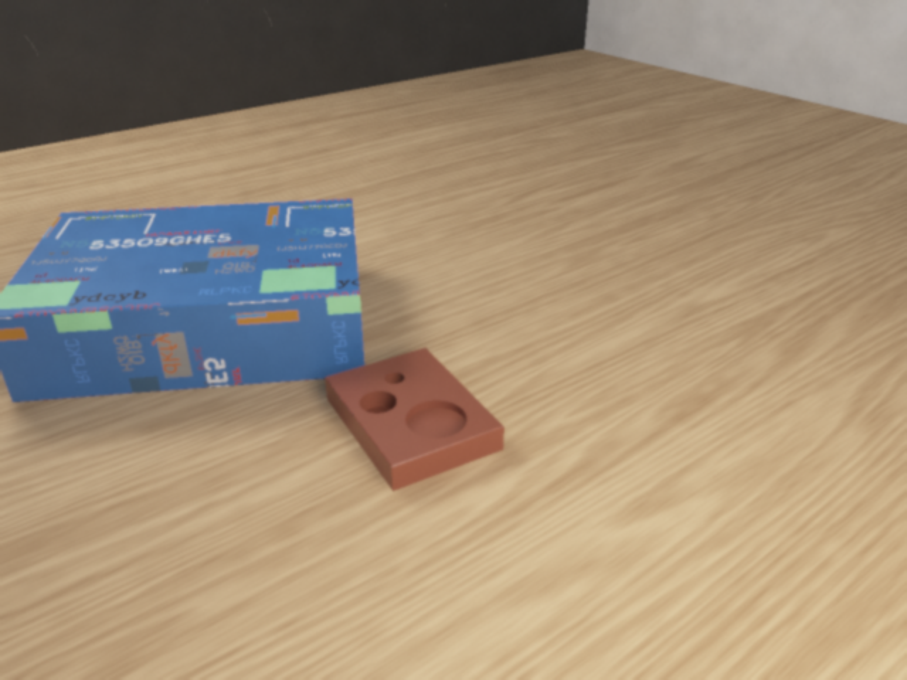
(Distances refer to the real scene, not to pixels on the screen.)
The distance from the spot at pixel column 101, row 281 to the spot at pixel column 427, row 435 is 21.8 cm.
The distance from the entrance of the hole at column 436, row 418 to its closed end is 0.5 cm.
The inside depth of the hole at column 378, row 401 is 1.1 cm.
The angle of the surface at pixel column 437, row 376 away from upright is 90°.
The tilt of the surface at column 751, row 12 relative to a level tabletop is 90°.
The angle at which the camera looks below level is 32°.
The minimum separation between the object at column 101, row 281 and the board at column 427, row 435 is 1.1 cm.
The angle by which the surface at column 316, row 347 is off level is 90°.
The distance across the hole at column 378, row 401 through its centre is 2.1 cm.
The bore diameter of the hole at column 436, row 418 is 3.3 cm.
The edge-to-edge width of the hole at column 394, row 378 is 1.2 cm.
